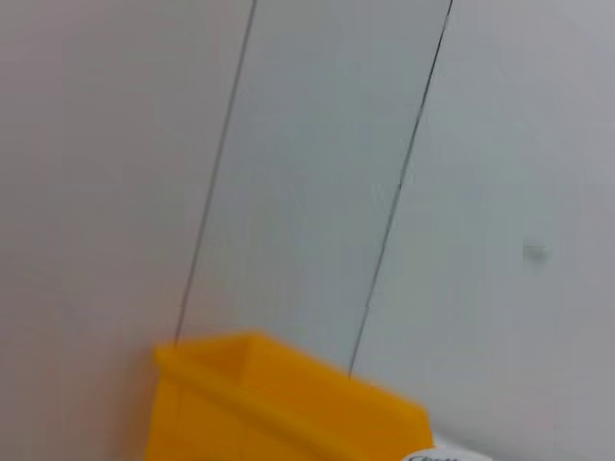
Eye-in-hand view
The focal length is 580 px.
- Depth-wise, the surface at x=466, y=385 or the surface at x=292, y=408: which comes first?
- the surface at x=292, y=408
- I'd like to know how much farther the surface at x=121, y=445 is than the surface at x=14, y=33 from where the camera is.
- about 15.6cm
- Distance of the surface at x=533, y=290 from the lens?
- about 76.3cm
